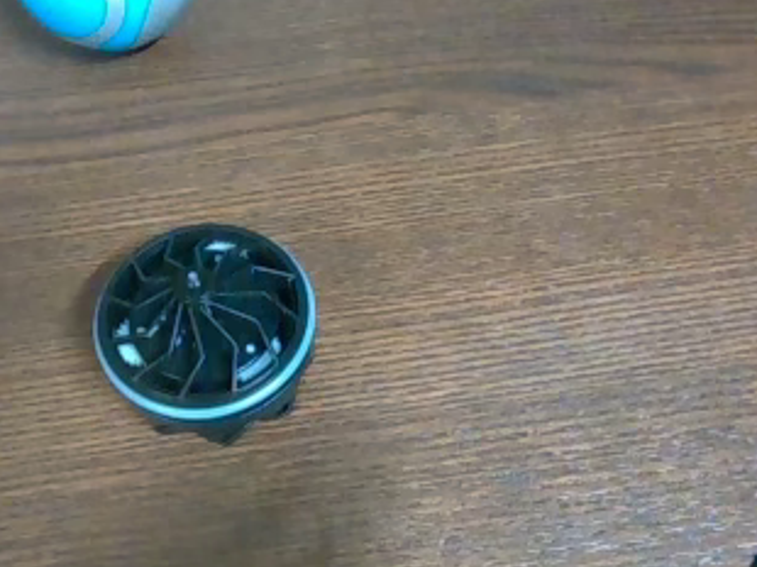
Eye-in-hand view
What's the distance to the black finned disc from the camera position?
184 millimetres
open gripper how much for the black finned disc?
52 millimetres
